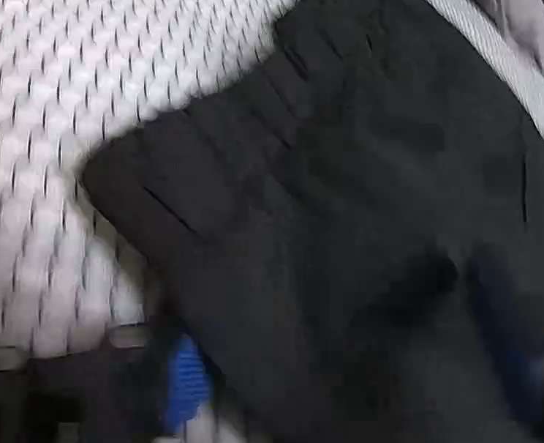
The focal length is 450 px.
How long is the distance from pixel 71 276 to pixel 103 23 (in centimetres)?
10.2

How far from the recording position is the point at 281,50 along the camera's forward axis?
21.4 centimetres

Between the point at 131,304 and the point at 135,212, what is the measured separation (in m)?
0.03

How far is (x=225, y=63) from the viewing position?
19.8 centimetres

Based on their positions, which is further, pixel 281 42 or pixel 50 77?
pixel 281 42

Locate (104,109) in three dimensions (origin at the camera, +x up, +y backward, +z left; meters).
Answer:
(0.037, -0.151, 0.061)

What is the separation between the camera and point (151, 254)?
13.2 cm

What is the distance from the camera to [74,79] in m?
0.15

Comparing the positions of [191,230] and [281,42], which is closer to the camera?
[191,230]

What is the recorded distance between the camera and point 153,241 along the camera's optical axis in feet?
0.43

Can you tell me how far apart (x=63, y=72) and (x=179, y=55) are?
0.184ft

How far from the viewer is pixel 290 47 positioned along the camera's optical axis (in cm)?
21.8

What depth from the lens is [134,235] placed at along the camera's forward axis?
0.13 m

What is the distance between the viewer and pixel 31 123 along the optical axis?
13.1cm

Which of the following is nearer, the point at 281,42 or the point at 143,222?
the point at 143,222

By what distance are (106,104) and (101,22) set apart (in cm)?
4.0

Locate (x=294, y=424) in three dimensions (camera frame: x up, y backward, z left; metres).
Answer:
(-0.062, -0.129, -0.004)
